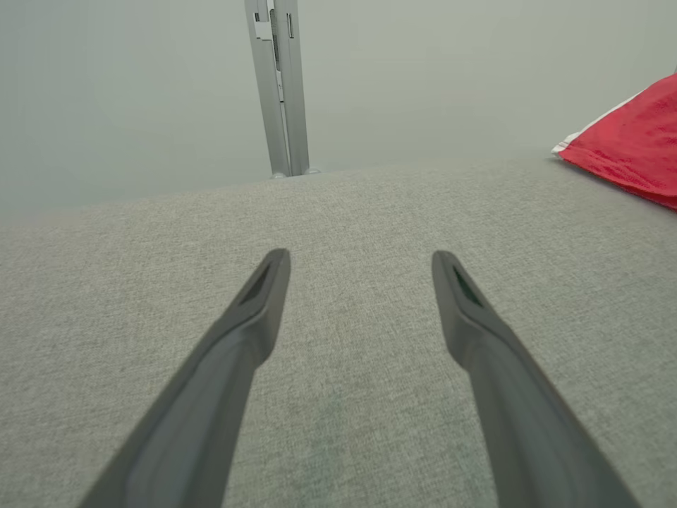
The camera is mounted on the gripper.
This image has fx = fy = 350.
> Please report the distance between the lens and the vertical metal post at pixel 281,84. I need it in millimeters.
I'd say 578 millimeters.
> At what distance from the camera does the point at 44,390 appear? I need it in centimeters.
I'd say 15.5 centimeters.
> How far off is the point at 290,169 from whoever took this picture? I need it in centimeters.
67.1 centimeters.
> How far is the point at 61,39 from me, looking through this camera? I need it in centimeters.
About 46.7 centimeters from the camera.
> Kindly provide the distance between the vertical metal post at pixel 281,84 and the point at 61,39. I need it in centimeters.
I'd say 31.7 centimeters.
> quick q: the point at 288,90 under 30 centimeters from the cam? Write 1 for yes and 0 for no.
0
